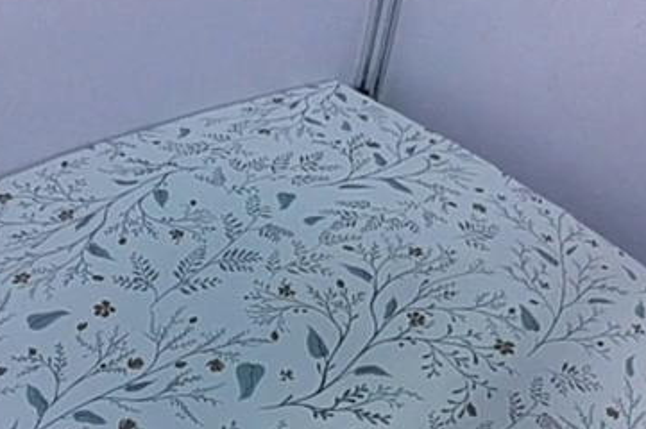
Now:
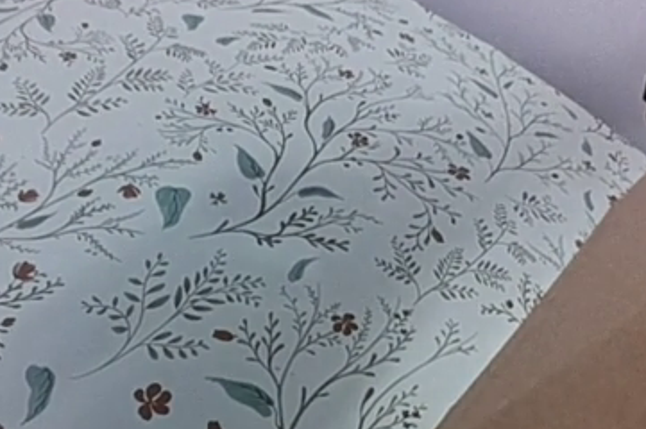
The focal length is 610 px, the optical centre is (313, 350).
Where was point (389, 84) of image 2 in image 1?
[453, 260]
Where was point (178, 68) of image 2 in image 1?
[267, 249]
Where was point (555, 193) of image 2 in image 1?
[596, 362]
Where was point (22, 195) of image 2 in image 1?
[131, 362]
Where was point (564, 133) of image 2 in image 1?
[619, 296]
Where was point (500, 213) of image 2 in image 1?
[536, 385]
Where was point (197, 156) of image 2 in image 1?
[274, 336]
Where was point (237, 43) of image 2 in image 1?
[321, 223]
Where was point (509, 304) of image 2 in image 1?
out of view
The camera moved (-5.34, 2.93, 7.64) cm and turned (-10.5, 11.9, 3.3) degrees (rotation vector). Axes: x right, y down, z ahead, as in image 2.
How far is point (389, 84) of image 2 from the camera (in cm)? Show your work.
In image 1: (453, 260)
Lens distortion: too large to triangulate
Estimated depth ≈ 46.0 cm
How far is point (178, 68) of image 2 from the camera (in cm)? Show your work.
In image 1: (267, 249)
Lens distortion: too large to triangulate
Estimated depth ≈ 39.7 cm
